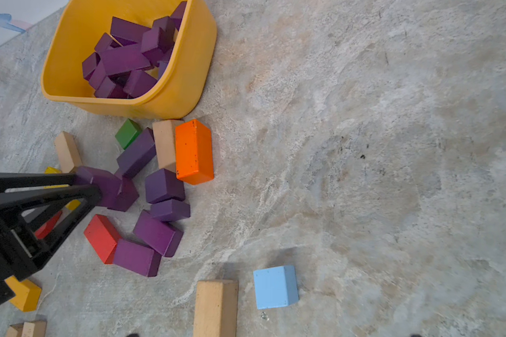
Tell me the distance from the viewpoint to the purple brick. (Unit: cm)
33.1
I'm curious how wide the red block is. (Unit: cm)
3.7
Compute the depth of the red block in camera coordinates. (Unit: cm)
35.9
